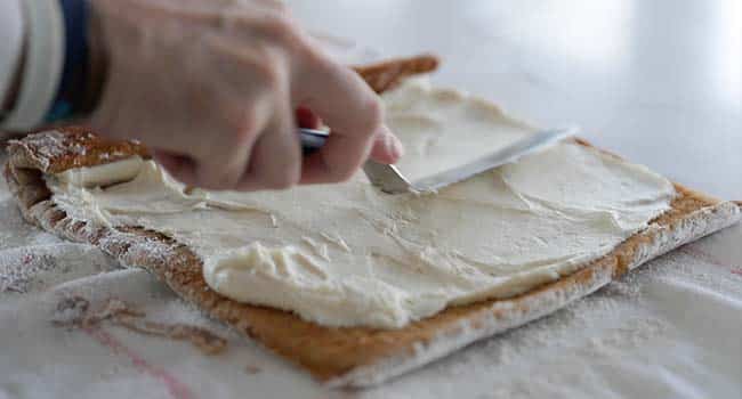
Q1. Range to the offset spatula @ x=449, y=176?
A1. 824 mm.

